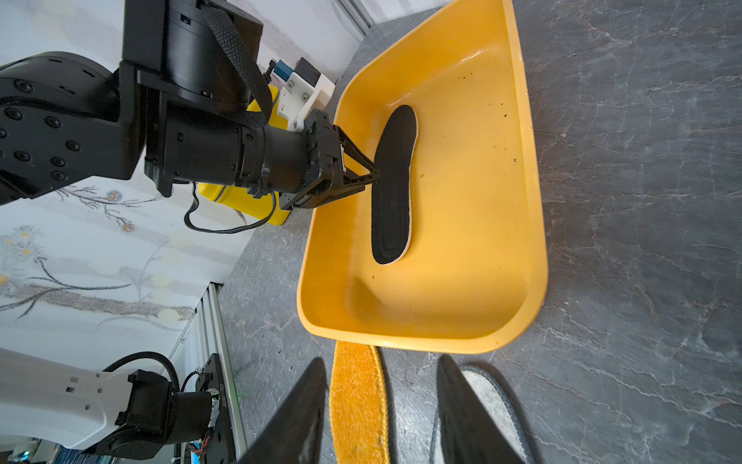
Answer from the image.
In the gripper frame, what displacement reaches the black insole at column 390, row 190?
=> right: 1.6 centimeters; down: 2.8 centimeters; forward: 26.3 centimeters
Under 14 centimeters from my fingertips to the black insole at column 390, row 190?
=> no
